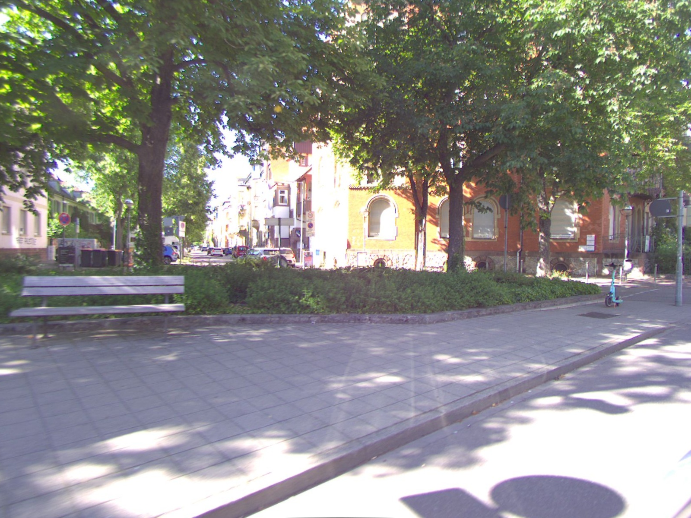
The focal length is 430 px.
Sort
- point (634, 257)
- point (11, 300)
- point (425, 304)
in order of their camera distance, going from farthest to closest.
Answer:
point (634, 257), point (425, 304), point (11, 300)

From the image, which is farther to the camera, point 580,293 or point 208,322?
point 580,293

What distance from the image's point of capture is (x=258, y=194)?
2477 inches

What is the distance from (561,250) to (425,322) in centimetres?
2136

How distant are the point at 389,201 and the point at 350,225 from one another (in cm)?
292

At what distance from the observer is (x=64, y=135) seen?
29.5 ft

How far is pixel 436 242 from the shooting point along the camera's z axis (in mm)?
27433

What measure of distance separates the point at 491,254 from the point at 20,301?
2495 centimetres

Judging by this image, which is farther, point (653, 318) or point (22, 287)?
point (653, 318)

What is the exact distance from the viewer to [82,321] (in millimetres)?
6294

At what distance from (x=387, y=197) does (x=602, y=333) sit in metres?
20.4

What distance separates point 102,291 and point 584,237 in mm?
26158

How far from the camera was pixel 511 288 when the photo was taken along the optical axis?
11210mm

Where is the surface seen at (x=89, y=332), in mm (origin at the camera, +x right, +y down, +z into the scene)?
(-3665, 1009, 6108)

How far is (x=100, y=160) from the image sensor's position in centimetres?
3787

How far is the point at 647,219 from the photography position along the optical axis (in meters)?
31.1

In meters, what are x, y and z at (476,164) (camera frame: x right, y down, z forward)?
(3.57, -2.48, 11.69)

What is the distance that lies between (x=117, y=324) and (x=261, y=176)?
188 feet

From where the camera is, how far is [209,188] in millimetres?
40051

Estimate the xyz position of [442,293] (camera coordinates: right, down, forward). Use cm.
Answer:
(199, 68, 879)

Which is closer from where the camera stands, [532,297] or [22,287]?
[22,287]

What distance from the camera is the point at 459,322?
787 centimetres

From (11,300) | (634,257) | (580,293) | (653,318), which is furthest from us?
(634,257)
